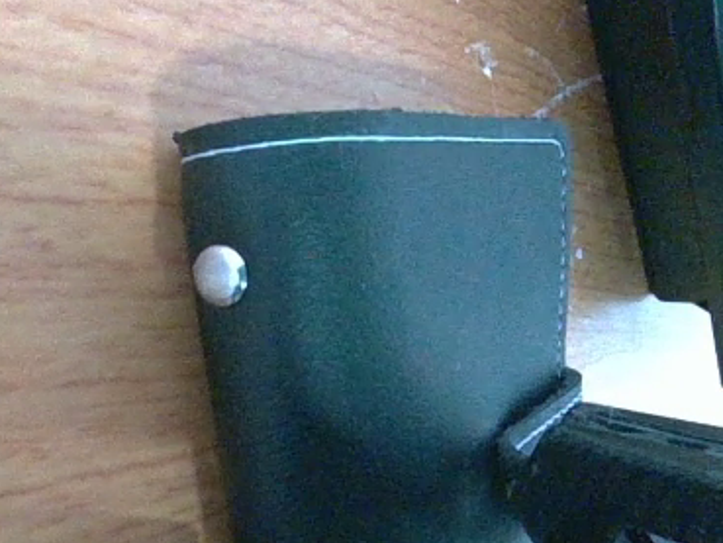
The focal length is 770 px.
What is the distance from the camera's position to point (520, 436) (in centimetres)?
11.4

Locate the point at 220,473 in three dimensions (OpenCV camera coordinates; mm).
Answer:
(-18, 26, 95)

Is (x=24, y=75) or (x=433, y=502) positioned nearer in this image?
(x=24, y=75)

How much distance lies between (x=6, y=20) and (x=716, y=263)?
161 mm

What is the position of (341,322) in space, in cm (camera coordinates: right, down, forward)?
(-0.2, 0.6, 9.0)

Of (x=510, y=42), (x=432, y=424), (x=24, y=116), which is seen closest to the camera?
(x=24, y=116)

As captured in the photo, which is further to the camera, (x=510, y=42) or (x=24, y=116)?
(x=510, y=42)

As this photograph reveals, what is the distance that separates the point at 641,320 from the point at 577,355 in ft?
0.15

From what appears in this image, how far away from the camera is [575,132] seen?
0.600ft

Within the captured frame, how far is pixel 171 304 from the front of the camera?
90mm

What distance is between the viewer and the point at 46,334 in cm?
7.7

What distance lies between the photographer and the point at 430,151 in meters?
0.10

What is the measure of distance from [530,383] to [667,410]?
0.14 meters

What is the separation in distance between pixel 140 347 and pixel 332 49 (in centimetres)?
5.4

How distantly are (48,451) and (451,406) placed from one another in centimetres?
5.3

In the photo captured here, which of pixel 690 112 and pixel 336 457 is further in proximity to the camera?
pixel 690 112

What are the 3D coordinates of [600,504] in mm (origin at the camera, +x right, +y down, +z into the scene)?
(31, 30, 98)

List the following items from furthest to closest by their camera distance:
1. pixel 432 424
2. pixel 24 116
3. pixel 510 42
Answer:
pixel 510 42 > pixel 432 424 > pixel 24 116

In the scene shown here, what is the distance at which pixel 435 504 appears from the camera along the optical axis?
102mm

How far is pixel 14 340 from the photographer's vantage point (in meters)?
0.07

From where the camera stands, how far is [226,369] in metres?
0.09

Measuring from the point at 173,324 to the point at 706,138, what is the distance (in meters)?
0.13

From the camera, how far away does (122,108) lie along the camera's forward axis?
0.281 ft
